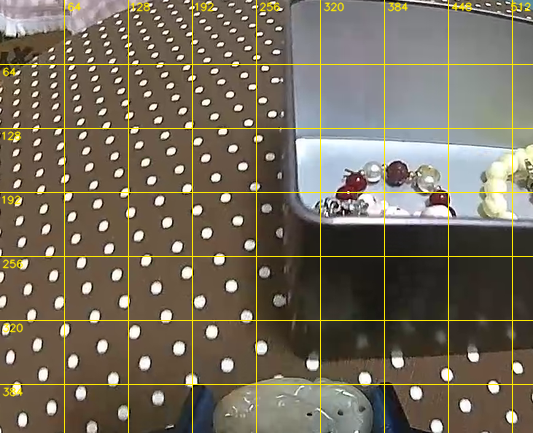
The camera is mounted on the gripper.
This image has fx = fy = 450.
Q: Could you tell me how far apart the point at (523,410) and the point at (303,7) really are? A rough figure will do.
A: about 147 mm
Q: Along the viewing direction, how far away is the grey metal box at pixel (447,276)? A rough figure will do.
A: about 91 mm
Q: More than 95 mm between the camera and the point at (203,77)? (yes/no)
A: yes
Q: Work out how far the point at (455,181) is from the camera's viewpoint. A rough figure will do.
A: about 171 mm
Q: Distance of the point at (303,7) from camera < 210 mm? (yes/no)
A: yes
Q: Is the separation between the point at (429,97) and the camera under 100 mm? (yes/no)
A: no
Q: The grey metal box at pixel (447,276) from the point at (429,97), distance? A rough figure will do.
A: about 98 mm
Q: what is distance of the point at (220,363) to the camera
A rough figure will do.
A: about 132 mm
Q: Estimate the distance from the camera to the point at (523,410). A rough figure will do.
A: about 116 mm
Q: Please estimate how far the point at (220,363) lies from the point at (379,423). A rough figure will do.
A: about 55 mm
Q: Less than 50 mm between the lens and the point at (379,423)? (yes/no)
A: no
